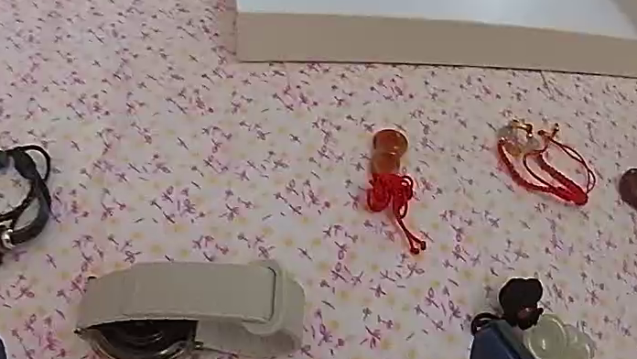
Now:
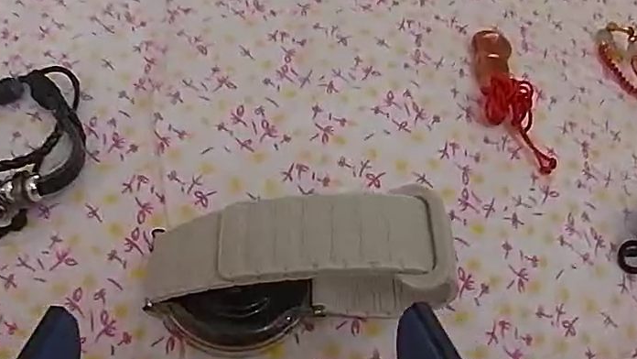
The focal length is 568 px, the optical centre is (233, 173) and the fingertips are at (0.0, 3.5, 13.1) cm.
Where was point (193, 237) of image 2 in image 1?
[110, 284]
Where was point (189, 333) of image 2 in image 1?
[106, 353]
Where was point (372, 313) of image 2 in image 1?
[241, 352]
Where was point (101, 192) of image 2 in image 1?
[57, 245]
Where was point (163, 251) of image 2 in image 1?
[91, 292]
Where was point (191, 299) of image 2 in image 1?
[105, 327]
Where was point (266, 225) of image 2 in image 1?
[156, 279]
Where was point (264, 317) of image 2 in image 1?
[159, 346]
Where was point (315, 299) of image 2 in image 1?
[197, 336]
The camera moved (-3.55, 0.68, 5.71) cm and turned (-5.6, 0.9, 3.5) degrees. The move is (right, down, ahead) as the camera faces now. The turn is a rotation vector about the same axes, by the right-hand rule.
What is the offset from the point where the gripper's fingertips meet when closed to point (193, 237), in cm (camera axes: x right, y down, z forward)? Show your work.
Same point in image 1: (110, 284)
Lens distortion: small
With the camera's turn undone = (110, 284) rotated by (5.6, -0.9, -3.5) degrees = (108, 235)
Disparity in x = 108 - 193 = -85 px
Pixels from centre = 108 - 233 = -125 px
Depth = (focal length · move right - pixels from centre · move ahead) / disparity = (568 · (-3.55) - (-125) · 5.71) / (-85) = (-2016.4 - (-713.75)) / (-85) = -1302.65 / (-85) = 15.3 cm
Right of the camera = (x - centre x) · depth / focal length = (193 - 233) · 15.3 / 568 = -1.1 cm
Down from the camera = (y - centre y) · depth / focal length = (237 - 173) · 15.3 / 568 = 1.7 cm
From the fingertips = (right, down, depth) - fingertips = (-1.1, 1.7, 15.3) - (0.0, 3.5, 13.1) = (-1.1, -1.8, 2.2) cm
Would the fingertips close on that exact spot? no
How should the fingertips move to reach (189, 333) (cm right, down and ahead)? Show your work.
Same point in image 1: (106, 353)
Lens distortion: too large to triangulate
Depth by eye ≈ 14.7 cm
Right of the camera ≈ -1.2 cm
Down from the camera ≈ 4.3 cm
From the fingertips = (right, down, depth) - fingertips = (-1.2, 4.3, 14.7) - (0.0, 3.5, 13.1) = (-1.2, 0.8, 1.6) cm
Would the fingertips close on that exact spot? maybe
